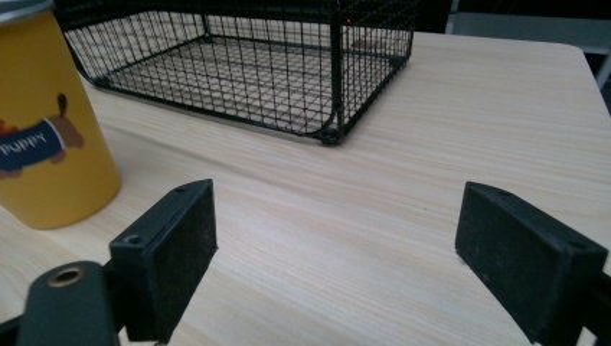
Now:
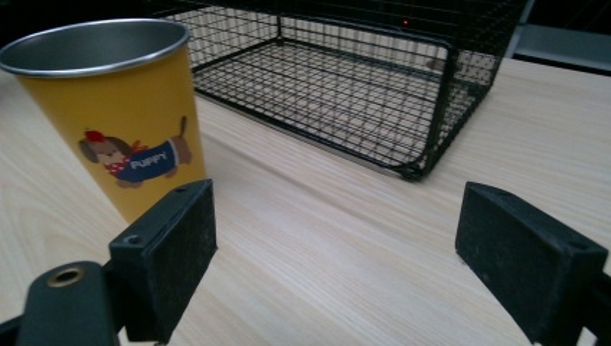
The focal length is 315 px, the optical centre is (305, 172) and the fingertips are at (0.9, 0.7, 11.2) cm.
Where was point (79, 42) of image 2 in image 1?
out of view
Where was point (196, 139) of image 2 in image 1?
[91, 124]
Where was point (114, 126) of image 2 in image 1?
out of view
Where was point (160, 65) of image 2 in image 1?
[18, 33]
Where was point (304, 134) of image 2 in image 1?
[224, 117]
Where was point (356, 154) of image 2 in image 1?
[274, 128]
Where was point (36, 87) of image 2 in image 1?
out of view
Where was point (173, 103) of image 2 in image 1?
[45, 78]
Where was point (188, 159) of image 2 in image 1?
[78, 142]
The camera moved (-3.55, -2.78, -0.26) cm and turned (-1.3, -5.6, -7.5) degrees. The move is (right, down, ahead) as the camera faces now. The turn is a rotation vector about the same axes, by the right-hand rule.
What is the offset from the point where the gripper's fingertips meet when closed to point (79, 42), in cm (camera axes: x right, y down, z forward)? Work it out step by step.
Same point in image 1: out of view, so can't triangulate
Estimated depth ≈ 18.2 cm
Right of the camera ≈ -13.2 cm
Down from the camera ≈ -7.6 cm
From the fingertips = (right, down, depth) − fingertips = (-13.2, -7.6, 18.2) − (0.9, 0.7, 11.2) = (-14.1, -8.3, 7.0) cm
Between the fingers? no
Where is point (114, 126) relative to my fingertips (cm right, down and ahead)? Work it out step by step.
Same point in image 1: out of view, so can't triangulate
Estimated depth ≈ 14.7 cm
Right of the camera = (x − centre x) × depth ÷ focal length = (114 − 305) × 14.7 ÷ 315 = -8.9 cm
Down from the camera = (y − centre y) × depth ÷ focal length = (126 − 172) × 14.7 ÷ 315 = -2.1 cm
From the fingertips = (right, down, depth) − fingertips = (-8.9, -2.1, 14.7) − (0.9, 0.7, 11.2) = (-9.8, -2.8, 3.5) cm
Between the fingers? no
